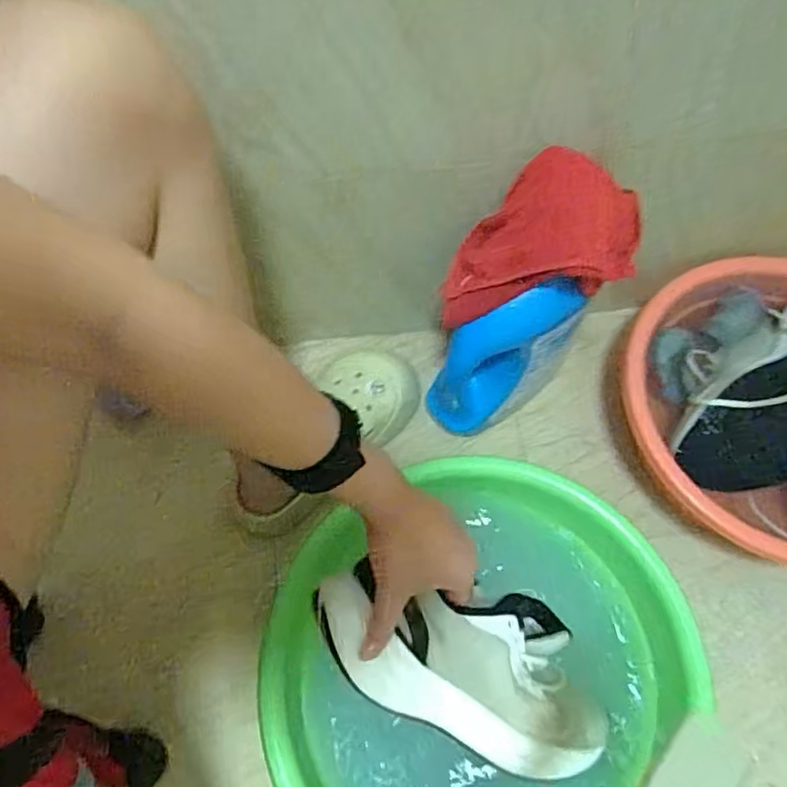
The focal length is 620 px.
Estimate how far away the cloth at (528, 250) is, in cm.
55.6
